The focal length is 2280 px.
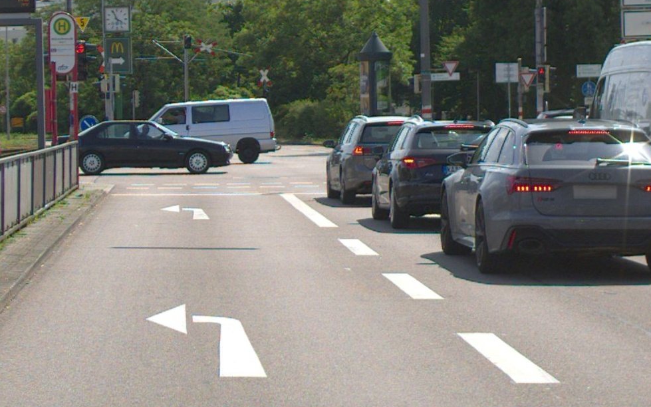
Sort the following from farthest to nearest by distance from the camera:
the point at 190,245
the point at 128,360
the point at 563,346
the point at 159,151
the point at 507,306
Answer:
1. the point at 159,151
2. the point at 190,245
3. the point at 507,306
4. the point at 563,346
5. the point at 128,360

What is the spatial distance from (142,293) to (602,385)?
6526mm

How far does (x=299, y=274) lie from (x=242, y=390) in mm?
8293

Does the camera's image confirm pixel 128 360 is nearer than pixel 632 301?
Yes

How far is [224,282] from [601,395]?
304 inches

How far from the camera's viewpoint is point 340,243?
2513cm

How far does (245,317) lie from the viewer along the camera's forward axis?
16583mm

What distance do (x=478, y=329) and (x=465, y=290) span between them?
3.17 meters

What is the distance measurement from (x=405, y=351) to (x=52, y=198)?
15.8 metres

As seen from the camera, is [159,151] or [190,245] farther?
[159,151]

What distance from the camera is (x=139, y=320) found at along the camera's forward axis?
16.3 m

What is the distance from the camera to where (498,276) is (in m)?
20.8

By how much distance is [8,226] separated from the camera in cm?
2297

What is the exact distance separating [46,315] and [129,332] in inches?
50.3

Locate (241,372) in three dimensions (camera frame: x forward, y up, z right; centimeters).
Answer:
(1323, -97, -48)

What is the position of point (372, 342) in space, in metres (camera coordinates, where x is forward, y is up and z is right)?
(14.91, -0.90, 0.31)

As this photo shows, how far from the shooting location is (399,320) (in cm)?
1648

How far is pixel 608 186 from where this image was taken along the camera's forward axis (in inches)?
832

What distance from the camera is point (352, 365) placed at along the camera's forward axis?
45.0 feet

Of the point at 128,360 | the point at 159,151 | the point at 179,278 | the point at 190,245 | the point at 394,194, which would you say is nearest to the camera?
the point at 128,360

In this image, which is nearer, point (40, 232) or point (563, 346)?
point (563, 346)

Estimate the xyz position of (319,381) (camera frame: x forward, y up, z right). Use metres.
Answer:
(12.88, -0.99, -0.03)

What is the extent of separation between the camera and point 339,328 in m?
15.9
